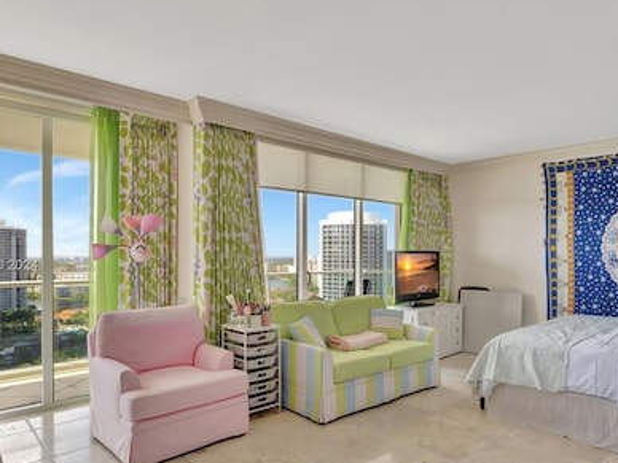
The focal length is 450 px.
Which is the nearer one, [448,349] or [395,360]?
[395,360]

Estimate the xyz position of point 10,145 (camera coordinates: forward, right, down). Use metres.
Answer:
(3.70, -2.25, -0.64)

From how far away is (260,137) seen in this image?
430cm

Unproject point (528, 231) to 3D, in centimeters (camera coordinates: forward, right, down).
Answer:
(530, 266, 1)

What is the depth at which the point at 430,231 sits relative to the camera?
5.87 m

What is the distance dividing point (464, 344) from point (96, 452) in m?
4.33

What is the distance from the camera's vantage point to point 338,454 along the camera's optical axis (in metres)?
2.85

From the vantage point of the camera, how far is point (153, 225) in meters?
3.53

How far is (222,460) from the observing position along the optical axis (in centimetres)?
280

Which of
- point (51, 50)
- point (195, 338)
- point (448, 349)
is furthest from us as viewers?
point (448, 349)

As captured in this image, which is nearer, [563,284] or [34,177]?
[34,177]

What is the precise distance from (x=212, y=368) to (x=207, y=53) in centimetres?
212

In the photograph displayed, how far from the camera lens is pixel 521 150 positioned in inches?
203

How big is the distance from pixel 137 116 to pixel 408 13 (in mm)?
2367

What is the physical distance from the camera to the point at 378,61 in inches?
116

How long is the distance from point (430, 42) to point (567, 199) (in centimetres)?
327

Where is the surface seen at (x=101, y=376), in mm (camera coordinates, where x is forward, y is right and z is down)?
(3012, -1348, 957)

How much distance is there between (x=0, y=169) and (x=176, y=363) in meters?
1.97

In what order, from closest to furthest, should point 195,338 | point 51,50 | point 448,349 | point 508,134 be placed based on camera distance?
1. point 51,50
2. point 195,338
3. point 508,134
4. point 448,349

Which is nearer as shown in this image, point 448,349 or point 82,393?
point 82,393

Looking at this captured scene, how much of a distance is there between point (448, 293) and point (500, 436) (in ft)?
10.2

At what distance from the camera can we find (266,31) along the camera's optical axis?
103 inches

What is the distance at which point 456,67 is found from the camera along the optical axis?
2989mm
